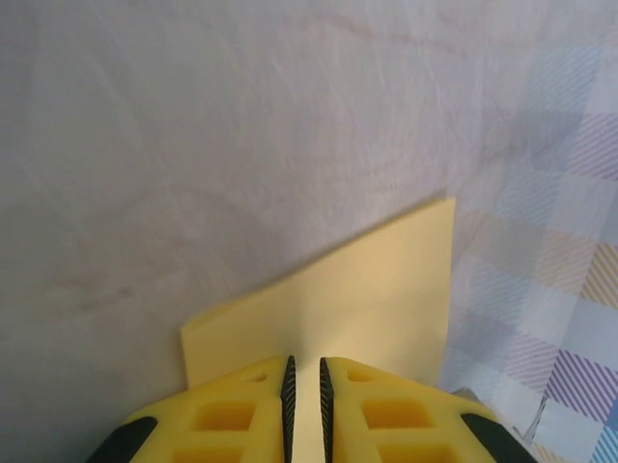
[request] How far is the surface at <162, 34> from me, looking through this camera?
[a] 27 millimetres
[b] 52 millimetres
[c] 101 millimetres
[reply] [b] 52 millimetres
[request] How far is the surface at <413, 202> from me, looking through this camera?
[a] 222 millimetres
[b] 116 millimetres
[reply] [b] 116 millimetres
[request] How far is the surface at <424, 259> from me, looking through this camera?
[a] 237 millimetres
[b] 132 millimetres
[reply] [b] 132 millimetres
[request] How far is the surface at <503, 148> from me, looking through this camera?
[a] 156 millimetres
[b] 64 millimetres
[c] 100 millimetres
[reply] [a] 156 millimetres
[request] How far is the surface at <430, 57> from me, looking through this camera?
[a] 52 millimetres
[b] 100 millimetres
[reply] [b] 100 millimetres
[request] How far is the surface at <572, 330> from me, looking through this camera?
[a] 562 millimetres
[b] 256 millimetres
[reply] [a] 562 millimetres
